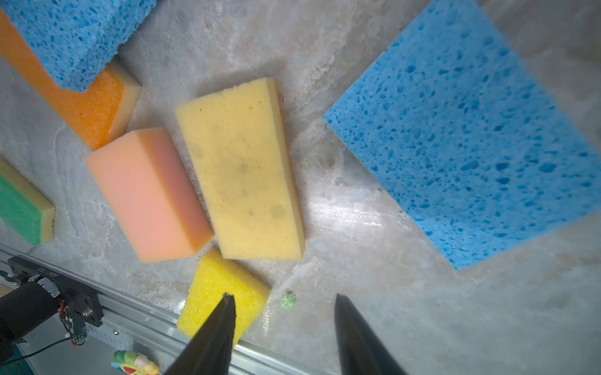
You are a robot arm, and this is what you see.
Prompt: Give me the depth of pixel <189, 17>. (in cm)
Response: ~14.0 cm

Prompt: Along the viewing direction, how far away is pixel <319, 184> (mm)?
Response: ~151 mm

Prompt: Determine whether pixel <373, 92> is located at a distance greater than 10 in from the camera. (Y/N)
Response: N

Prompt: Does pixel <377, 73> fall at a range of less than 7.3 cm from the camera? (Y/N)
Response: N

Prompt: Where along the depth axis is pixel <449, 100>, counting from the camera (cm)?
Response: ~10.1 cm

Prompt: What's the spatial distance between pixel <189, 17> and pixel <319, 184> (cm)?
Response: ~13.6 cm

